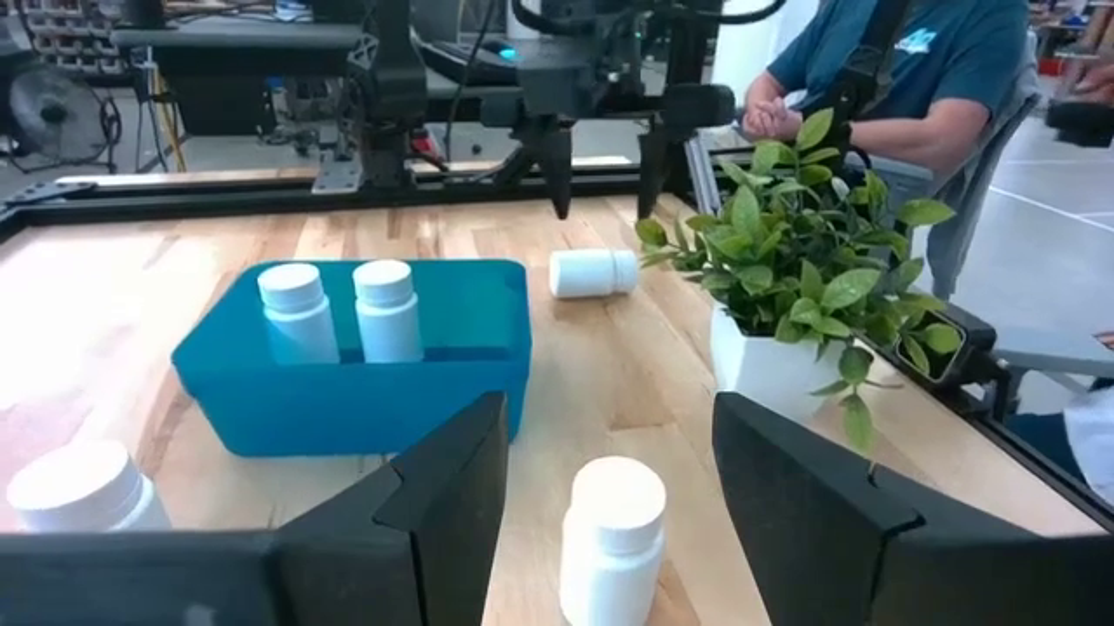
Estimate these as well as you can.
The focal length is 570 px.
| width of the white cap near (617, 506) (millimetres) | 34 |
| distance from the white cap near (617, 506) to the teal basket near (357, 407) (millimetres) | 159 |
